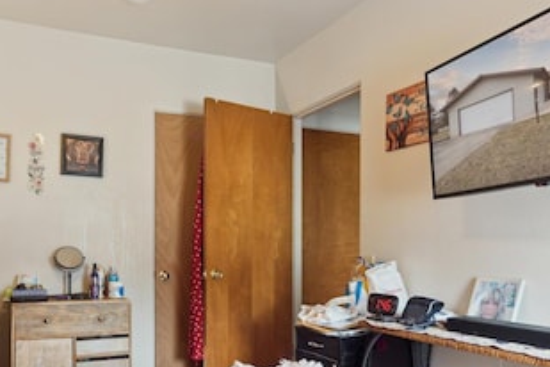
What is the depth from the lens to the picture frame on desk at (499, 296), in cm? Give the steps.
Edge pixels: (469, 299), (522, 299)
Physical size across the line of sight: about 23.1 cm
Apparent size = 522 - 469 = 53 px
Focal length: about 460 px
Distance from the camera = focal length * physical size / apparent size = 460 * 23.1 / 53 = 200.5 cm
